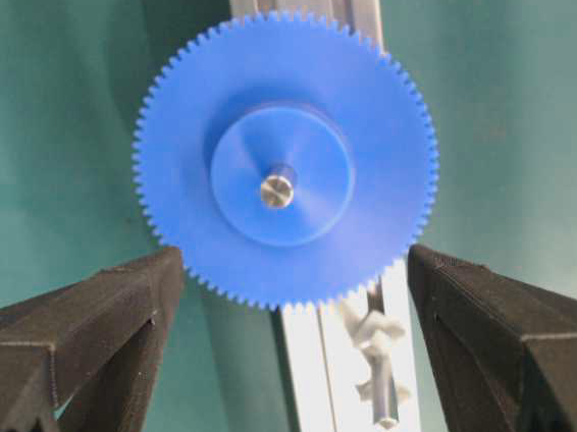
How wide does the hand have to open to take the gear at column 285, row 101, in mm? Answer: 118 mm, roughly.
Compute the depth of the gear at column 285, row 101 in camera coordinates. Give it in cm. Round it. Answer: The gear at column 285, row 101 sits about 24 cm away.
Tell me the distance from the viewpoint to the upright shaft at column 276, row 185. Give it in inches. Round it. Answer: 9 in.
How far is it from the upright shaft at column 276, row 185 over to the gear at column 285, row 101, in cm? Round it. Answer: I'd say 3 cm.
